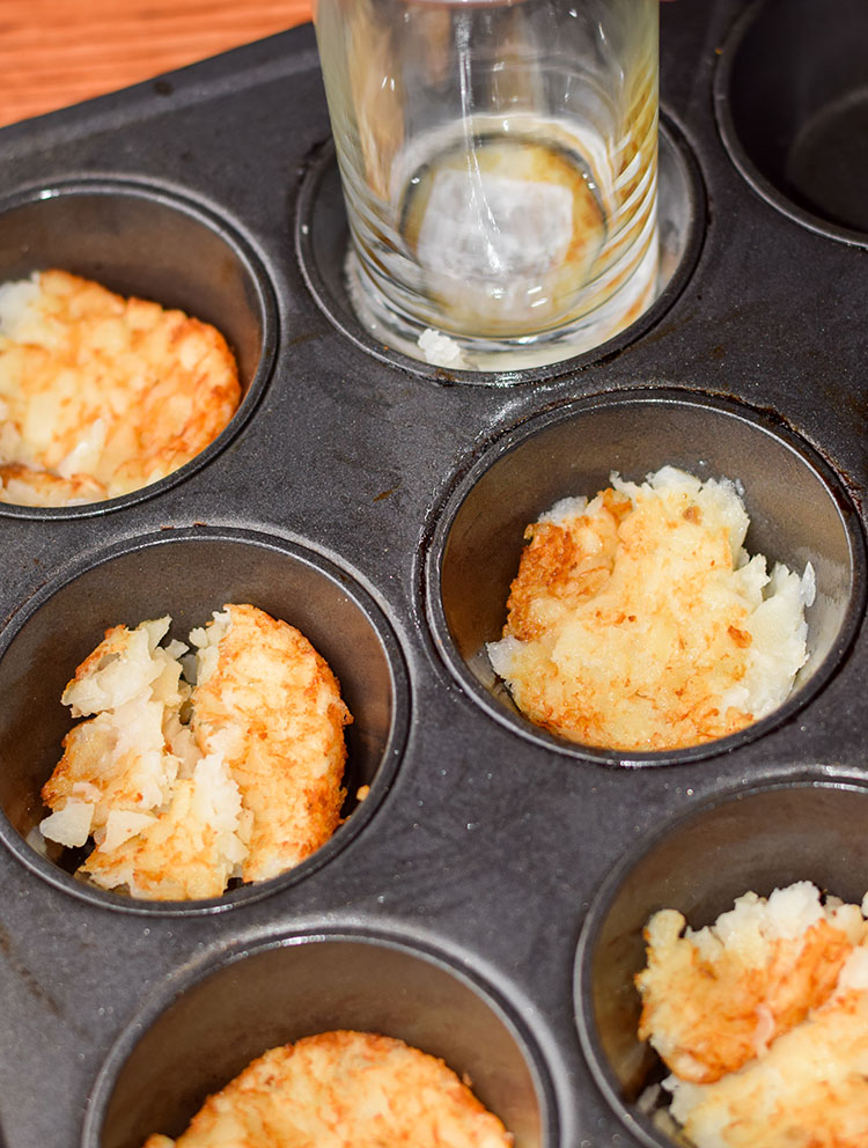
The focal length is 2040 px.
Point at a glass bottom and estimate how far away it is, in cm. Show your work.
Location: (500, 347)
Endpoints: (368, 329), (653, 301)
Span in the image = sqrt((653 - 368)^2 + (329 - 301)^2) = 286 px
Actual span: about 5.2 cm
Distance from the camera = focal length * actual span / span in the image = 2040 * 5.2 / 286 = 37.1 cm
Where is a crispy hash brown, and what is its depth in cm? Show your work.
Location: (651, 618)
Endpoints: (488, 646), (810, 600)
Span in the image = sqrt((810 - 488)^2 + (646 - 600)^2) = 325 px
Actual span: about 5.5 cm
Distance from the camera = focal length * actual span / span in the image = 2040 * 5.5 / 325 = 34.5 cm
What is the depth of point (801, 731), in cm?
32.1
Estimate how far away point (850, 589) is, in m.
0.334
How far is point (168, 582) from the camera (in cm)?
35.9
